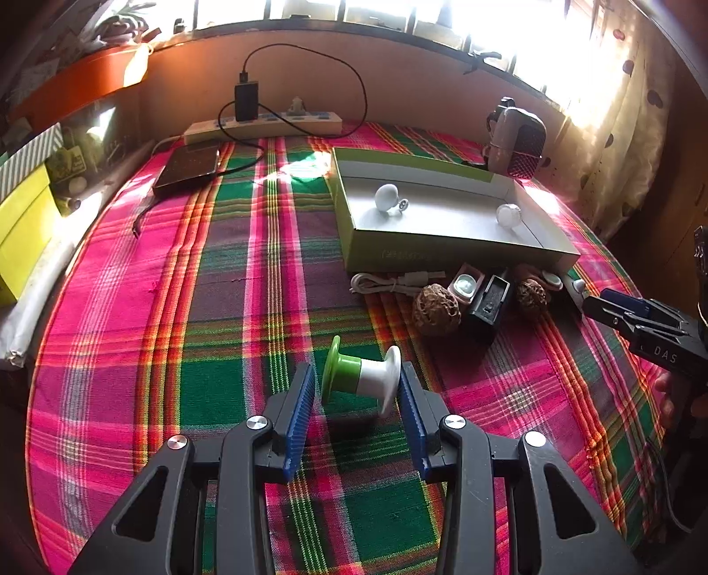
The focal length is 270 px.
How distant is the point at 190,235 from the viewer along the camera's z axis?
19.1 cm

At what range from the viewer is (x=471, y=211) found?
10.72 inches

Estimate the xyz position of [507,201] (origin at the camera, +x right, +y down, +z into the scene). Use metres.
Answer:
(0.207, -0.134, 0.309)

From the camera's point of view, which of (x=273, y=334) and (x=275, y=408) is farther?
(x=273, y=334)

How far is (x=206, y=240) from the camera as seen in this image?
189 millimetres

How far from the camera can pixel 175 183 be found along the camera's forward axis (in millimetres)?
220

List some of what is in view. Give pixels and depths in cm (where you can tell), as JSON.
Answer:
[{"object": "open green-and-white box", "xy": [443, 241], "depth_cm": 17.1}, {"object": "black block", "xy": [489, 305], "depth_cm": 15.8}, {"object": "white cable", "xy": [390, 283]}, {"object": "green-and-white spool", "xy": [361, 381], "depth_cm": 11.2}, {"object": "power strip", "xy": [266, 126], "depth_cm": 33.9}, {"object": "dark slab", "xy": [188, 168], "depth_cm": 24.1}]

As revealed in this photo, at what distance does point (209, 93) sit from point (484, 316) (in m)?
0.567

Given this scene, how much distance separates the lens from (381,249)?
0.556ft

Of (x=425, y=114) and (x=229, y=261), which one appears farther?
(x=425, y=114)

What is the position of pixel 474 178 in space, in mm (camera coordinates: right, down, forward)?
(149, -151, 288)

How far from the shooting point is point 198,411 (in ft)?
0.370

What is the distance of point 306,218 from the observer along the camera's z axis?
0.219 meters

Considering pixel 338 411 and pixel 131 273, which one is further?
pixel 131 273

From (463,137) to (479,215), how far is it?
42.1cm

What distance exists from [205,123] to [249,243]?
0.336 meters

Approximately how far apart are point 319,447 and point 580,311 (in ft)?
0.795

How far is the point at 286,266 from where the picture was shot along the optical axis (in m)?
0.181
